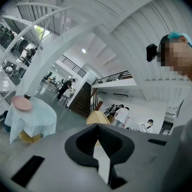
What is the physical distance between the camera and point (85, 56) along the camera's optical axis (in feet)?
17.868

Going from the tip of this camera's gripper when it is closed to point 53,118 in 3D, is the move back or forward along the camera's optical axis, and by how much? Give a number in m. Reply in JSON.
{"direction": "forward", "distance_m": 0.515}

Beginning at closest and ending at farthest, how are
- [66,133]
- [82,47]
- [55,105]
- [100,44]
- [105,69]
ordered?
[66,133], [55,105], [100,44], [82,47], [105,69]

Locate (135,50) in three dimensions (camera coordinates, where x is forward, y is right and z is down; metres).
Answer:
(1.134, 1.114, -1.278)

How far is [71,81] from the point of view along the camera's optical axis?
3228mm

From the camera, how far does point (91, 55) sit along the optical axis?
5.638 m

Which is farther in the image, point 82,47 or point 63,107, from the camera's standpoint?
point 82,47

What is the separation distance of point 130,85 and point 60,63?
644.2 centimetres

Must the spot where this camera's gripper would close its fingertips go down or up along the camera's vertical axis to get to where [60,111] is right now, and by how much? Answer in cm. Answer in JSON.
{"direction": "down", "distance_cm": 58.6}

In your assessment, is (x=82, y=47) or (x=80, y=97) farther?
(x=82, y=47)

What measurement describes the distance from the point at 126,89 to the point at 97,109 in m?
2.068

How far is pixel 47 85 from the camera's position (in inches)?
143.84

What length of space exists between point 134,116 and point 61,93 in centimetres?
405.4

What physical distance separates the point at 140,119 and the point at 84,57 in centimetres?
709.2

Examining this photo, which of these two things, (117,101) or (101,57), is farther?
(101,57)

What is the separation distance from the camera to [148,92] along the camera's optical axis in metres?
1.930

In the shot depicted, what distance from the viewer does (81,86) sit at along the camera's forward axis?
279.7 cm

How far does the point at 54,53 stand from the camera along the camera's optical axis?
62.2 cm

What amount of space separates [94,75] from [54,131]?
6681 millimetres

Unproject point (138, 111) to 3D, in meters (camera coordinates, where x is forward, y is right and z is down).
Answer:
(2.316, 2.090, 0.765)

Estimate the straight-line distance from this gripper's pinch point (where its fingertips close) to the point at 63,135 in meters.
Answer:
0.073

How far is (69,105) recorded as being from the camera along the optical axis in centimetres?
261.4

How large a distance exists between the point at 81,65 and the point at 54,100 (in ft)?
16.072

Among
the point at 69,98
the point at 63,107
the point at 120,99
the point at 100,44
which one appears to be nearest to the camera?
the point at 63,107

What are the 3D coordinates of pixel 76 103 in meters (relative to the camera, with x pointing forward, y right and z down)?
(3.319, -1.165, 0.441)

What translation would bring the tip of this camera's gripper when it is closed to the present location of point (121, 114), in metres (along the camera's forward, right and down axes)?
(1.893, 0.972, 0.678)
